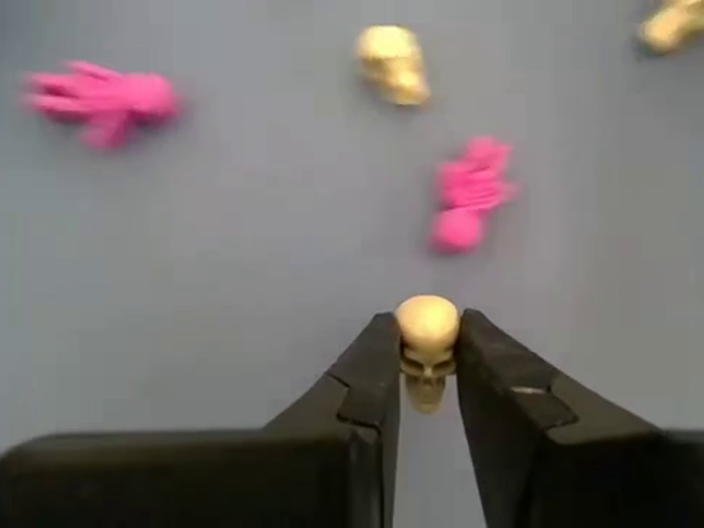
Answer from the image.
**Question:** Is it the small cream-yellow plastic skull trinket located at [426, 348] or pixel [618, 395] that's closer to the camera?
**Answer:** the small cream-yellow plastic skull trinket located at [426, 348]

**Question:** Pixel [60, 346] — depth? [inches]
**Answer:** 5.2 inches.

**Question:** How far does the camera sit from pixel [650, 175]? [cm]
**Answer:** 15.2 centimeters.

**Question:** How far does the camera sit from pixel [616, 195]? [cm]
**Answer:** It's about 15.0 centimeters away.

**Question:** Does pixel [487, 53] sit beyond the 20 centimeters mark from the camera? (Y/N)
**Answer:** N.

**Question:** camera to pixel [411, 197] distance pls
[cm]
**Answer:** Maybe 14.5 centimeters.

